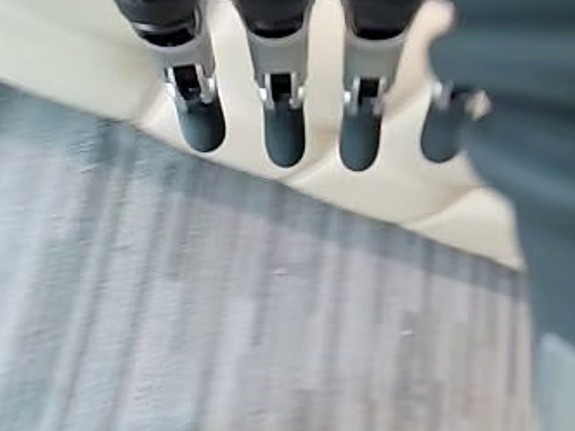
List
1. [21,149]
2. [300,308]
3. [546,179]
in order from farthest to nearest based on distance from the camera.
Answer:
[300,308]
[21,149]
[546,179]

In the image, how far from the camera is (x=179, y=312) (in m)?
0.68

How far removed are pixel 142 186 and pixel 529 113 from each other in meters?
0.67

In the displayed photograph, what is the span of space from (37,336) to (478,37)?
64.3 cm

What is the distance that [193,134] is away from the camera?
18.9 cm

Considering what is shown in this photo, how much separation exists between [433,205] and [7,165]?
1.538 ft

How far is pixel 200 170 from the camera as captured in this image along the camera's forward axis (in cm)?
73.0

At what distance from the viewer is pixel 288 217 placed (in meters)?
0.77

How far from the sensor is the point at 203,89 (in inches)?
6.41

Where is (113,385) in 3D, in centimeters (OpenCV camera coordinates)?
(-19.2, 19.2, 63.4)

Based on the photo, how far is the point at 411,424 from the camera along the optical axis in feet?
2.59

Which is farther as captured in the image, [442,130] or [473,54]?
[442,130]

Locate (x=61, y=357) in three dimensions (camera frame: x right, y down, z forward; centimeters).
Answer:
(-24.0, 15.5, 62.0)

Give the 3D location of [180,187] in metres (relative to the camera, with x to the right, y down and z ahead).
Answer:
(-0.132, -0.034, 0.717)

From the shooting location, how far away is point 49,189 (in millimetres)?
653

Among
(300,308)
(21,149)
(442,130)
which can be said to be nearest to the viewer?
(442,130)

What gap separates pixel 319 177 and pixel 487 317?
0.49 meters

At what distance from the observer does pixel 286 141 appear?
18.8cm

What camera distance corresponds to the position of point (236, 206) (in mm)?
741

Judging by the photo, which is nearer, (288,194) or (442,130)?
(442,130)

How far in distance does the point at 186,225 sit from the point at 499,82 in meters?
0.67

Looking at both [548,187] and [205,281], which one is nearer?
[548,187]

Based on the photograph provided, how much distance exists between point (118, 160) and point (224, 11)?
353mm
